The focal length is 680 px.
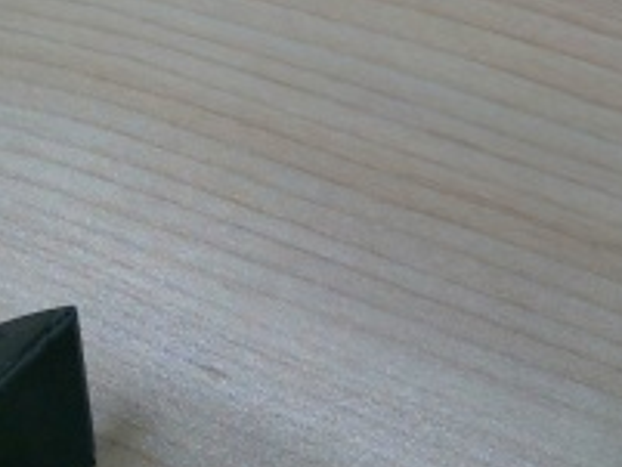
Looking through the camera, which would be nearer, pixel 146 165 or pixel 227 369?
pixel 227 369

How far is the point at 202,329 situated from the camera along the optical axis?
0.346 feet

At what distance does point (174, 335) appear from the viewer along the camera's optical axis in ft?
0.345

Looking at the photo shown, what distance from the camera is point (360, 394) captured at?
0.098 meters

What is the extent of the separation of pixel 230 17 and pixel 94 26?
2.7cm

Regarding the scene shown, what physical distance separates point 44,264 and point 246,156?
1.51 inches

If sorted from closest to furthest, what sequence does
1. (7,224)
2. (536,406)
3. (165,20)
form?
(536,406) < (7,224) < (165,20)

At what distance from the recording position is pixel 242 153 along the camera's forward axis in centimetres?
12.3

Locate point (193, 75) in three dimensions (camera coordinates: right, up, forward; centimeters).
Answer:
(-2.2, 3.0, 13.3)

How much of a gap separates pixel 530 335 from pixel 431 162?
0.117ft

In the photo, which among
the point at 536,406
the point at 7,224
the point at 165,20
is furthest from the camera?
the point at 165,20

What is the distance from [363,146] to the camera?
0.122 metres

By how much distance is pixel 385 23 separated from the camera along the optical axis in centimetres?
13.8

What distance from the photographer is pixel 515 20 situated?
13.7cm

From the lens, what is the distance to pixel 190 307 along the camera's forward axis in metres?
0.108

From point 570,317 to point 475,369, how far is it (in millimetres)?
18

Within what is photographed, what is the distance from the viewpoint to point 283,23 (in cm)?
13.9

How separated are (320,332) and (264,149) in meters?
0.037

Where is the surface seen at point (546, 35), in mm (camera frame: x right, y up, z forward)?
(47, 39, 134)

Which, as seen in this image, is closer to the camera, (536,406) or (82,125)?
(536,406)

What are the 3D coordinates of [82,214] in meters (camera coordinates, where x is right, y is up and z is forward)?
(-0.039, 0.003, 0.118)

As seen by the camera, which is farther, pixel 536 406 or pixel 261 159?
pixel 261 159

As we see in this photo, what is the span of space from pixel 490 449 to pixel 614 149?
6.0 cm
